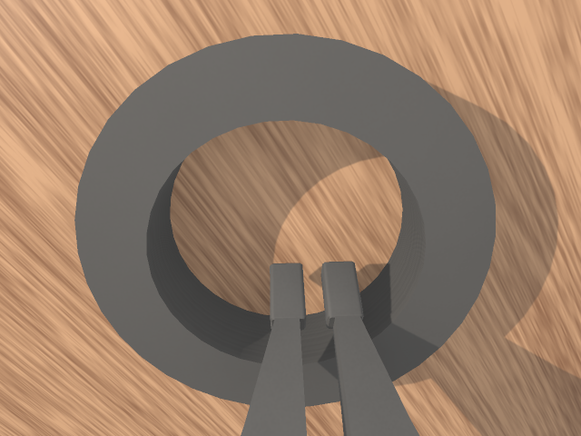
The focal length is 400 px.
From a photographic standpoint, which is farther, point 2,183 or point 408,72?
point 2,183

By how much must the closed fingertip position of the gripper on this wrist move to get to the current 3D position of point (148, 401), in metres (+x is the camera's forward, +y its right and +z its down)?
(0.037, -0.065, 0.059)

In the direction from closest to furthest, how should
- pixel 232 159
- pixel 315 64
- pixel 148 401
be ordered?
pixel 315 64 < pixel 232 159 < pixel 148 401

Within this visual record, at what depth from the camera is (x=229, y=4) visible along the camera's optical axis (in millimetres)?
105

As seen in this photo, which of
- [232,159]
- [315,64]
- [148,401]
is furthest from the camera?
[148,401]

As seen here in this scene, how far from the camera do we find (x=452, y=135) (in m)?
0.10

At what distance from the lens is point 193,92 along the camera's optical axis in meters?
0.09

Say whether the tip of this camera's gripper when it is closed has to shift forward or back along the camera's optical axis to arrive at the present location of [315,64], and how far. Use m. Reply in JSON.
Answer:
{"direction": "back", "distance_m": 0.038}

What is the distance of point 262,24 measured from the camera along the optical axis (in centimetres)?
10.7

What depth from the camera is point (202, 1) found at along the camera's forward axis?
10.5 centimetres

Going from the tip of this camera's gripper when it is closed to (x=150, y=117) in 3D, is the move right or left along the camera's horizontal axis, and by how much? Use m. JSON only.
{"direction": "left", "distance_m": 0.040}

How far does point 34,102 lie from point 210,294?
8.0 centimetres

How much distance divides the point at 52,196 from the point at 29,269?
0.100 ft

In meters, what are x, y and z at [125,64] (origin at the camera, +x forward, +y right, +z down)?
(0.111, -0.046, -0.043)

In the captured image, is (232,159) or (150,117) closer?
(150,117)

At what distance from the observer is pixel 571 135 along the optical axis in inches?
4.74

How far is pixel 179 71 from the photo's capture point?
0.293 ft

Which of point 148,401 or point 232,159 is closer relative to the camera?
point 232,159

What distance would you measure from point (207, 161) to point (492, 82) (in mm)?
86

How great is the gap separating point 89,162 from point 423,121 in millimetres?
81

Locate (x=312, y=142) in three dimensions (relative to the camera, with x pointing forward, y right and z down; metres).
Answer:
(0.120, 0.007, -0.023)

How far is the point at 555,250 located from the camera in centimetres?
13.7

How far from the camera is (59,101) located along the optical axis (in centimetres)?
11.5

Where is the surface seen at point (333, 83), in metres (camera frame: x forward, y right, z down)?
(0.091, 0.010, -0.031)

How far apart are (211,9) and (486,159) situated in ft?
0.30

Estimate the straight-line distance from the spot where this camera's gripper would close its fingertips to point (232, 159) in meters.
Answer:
0.04

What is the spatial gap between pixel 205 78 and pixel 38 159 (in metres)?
0.07
